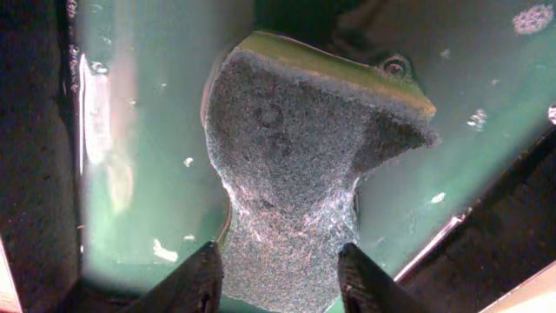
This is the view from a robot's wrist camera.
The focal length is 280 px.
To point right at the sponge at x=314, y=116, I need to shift 0.010 m to the right and 0.048 m up.
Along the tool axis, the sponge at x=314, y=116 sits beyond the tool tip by 0.005 m.
